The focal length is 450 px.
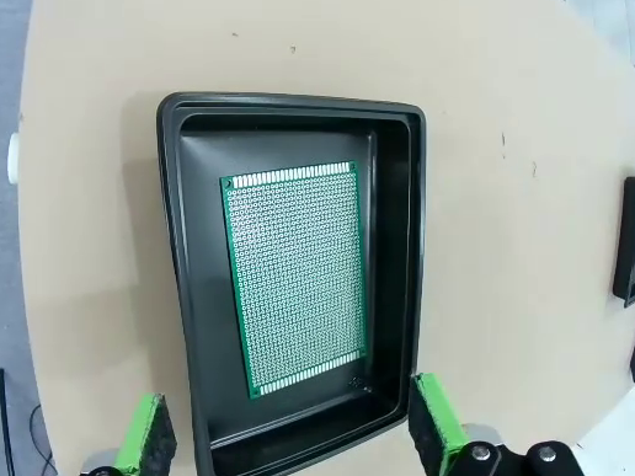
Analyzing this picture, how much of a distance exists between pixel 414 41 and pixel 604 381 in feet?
2.105

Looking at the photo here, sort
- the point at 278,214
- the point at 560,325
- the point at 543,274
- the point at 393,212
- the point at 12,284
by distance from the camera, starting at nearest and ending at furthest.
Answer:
the point at 278,214 < the point at 393,212 < the point at 543,274 < the point at 560,325 < the point at 12,284

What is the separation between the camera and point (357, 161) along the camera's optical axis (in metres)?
0.245

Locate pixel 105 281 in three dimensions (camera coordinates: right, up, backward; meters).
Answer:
(-0.094, -0.018, -0.181)

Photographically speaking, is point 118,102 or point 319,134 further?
point 319,134

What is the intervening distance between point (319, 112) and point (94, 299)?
131 mm

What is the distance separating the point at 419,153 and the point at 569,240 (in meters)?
0.283

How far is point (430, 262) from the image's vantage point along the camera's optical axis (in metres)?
0.295

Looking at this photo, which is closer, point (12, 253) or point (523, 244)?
point (523, 244)

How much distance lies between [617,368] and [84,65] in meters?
0.831

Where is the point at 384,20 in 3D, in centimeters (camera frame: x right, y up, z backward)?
(4.1, 13.1, -24.4)

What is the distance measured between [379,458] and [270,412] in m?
0.118

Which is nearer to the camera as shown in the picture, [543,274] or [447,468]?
[447,468]

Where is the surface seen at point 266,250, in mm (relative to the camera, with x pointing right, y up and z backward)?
(-26, -6, -223)

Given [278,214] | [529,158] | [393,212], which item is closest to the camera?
[278,214]

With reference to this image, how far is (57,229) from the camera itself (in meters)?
0.166

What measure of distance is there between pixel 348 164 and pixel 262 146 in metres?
0.053

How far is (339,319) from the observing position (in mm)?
255

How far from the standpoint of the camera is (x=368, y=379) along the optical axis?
0.902 feet

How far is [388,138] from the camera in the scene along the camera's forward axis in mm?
240

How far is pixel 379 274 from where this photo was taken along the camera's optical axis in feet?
0.850

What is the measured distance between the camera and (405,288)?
0.802ft

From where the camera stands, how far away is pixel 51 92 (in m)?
0.156
